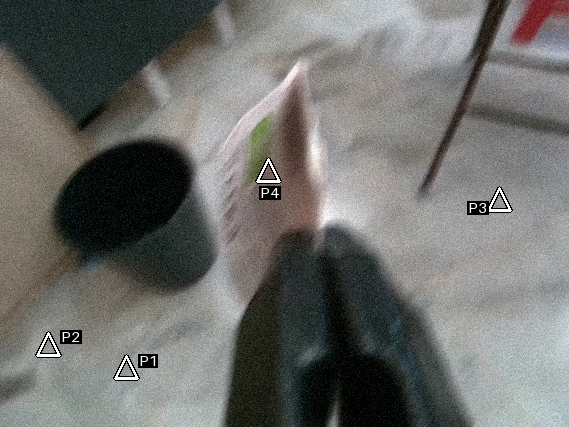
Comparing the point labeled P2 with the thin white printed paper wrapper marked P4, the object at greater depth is the point labeled P2.
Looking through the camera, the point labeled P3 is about 93.5 centimetres away.
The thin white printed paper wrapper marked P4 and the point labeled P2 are 99.5 centimetres apart.
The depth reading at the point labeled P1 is 82.5 centimetres.
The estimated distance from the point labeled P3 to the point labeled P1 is 99.9 centimetres.
